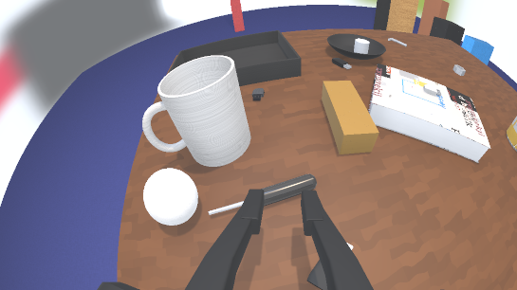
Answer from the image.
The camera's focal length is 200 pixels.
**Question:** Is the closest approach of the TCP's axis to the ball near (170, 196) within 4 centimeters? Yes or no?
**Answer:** no

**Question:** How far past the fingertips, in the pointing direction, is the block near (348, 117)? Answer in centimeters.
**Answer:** Looks like 10.3 centimeters.

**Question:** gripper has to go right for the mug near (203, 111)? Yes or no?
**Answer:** no

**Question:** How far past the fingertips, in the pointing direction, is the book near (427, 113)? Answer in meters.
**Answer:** About 0.109 meters along the axis.

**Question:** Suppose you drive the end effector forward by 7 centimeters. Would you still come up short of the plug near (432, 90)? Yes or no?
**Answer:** yes

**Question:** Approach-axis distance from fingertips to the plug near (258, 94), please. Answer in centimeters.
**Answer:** Approximately 20.0 centimeters.

